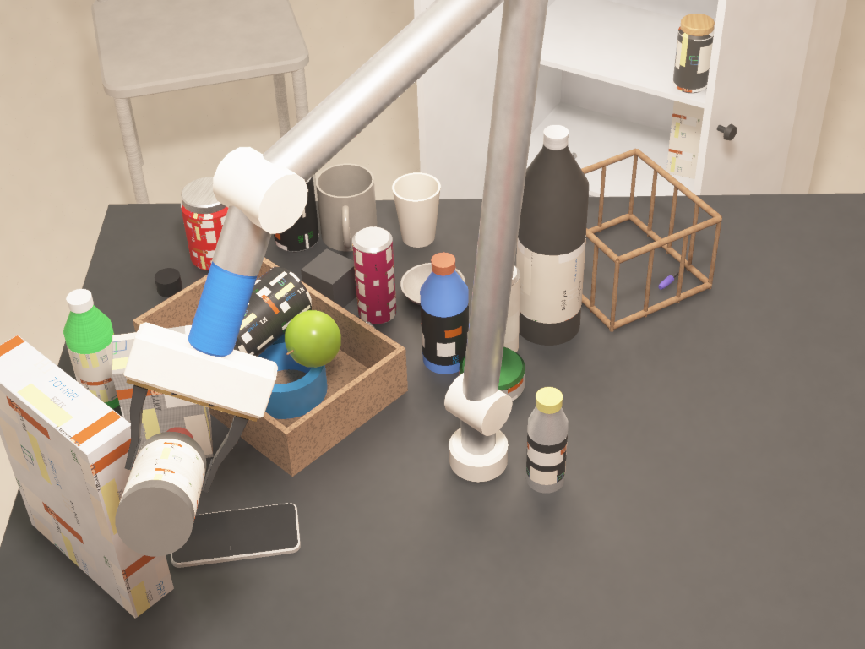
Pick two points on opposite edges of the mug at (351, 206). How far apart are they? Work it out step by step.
Real size ≈ 8.1 cm
Endpoints: (319, 209), (375, 204)
Size in the image = sqrt((375 - 319)^2 + (209 - 204)^2) = 56 px
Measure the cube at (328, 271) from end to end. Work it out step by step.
Real size ≈ 7.2 cm
Endpoints: (311, 261), (355, 289)
Size in the image = sqrt((355 - 311)^2 + (289 - 261)^2) = 52 px
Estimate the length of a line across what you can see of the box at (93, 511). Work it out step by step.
Real size ≈ 31.1 cm
Endpoints: (36, 350), (130, 613)
Size in the image = sqrt((130 - 36)^2 + (613 - 350)^2) = 279 px
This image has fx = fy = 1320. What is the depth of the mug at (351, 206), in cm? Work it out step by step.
Distance = focal length * real size / size in the image = 1320 * 8.1 / 56 = 190.9 cm
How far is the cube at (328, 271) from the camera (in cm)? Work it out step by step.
Distance = focal length * real size / size in the image = 1320 * 7.2 / 52 = 182.8 cm
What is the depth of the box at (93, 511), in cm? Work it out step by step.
Distance = focal length * real size / size in the image = 1320 * 31.1 / 279 = 147.1 cm
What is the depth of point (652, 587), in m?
1.47
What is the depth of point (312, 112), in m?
1.12
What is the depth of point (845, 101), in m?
3.48
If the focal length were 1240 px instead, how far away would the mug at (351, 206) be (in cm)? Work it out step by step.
Distance = focal length * real size / size in the image = 1240 * 8.1 / 56 = 179.4 cm
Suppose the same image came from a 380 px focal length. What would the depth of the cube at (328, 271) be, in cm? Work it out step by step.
Distance = focal length * real size / size in the image = 380 * 7.2 / 52 = 52.6 cm
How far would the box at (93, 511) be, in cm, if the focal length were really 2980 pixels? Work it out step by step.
Distance = focal length * real size / size in the image = 2980 * 31.1 / 279 = 332.2 cm
